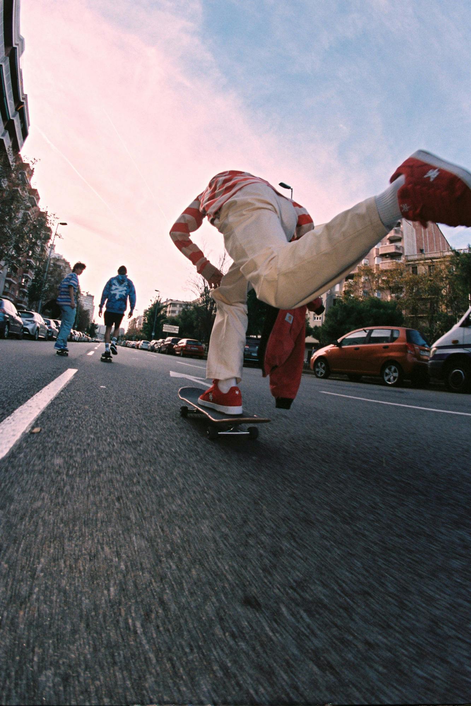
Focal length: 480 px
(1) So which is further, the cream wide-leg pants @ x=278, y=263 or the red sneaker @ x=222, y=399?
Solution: I think the red sneaker.
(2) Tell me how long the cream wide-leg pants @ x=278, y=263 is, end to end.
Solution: It's 1.05 m long.
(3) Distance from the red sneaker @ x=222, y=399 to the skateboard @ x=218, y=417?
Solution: About 0.18 m.
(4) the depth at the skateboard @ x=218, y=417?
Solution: Depth: 2.61 m.
